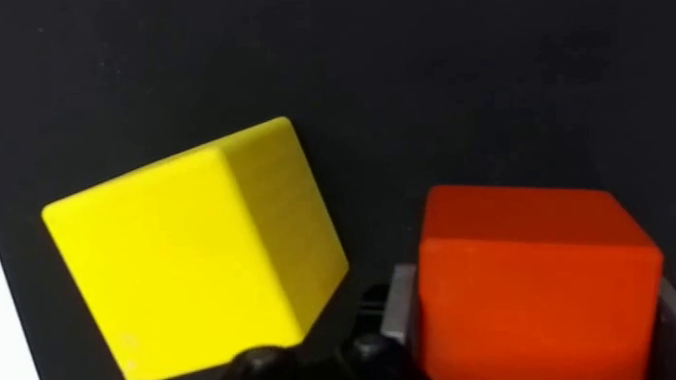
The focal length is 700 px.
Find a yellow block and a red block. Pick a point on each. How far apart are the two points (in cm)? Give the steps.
Yellow block: pixel (196, 241), depth ~ 16.5 cm
Red block: pixel (541, 260), depth ~ 14.8 cm
Gap in the image plane ~ 7.8 cm
Depth gap = 16.5 - 14.8 = 1.7 cm
Total distance = sqrt(gap in the image plane**2 + depth gap**2) = sqrt(7.8**2 + 1.7**2) = 8.0 cm
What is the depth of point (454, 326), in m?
0.153
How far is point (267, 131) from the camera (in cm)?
18.7
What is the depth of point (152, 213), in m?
0.164
